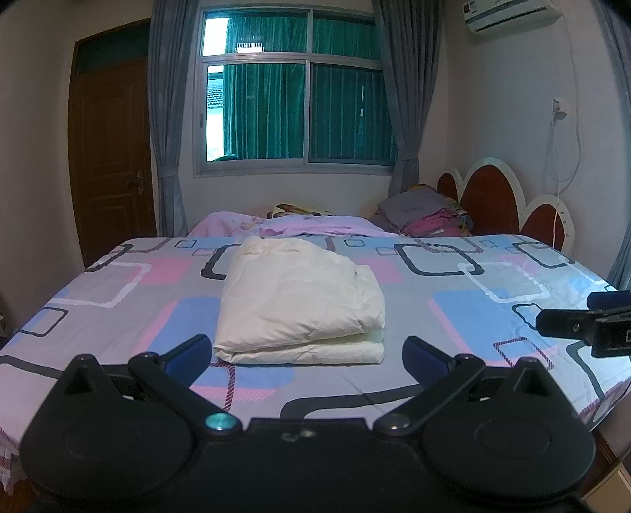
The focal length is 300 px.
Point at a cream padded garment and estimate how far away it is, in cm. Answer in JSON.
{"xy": [300, 304], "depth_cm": 43.9}
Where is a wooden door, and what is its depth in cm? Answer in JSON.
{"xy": [111, 158], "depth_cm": 187.6}
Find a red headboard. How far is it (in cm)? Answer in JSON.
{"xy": [497, 201], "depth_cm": 159.0}
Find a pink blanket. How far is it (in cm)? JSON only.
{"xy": [292, 227], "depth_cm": 117.1}
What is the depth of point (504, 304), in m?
0.600
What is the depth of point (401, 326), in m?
0.542
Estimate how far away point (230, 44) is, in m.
1.793
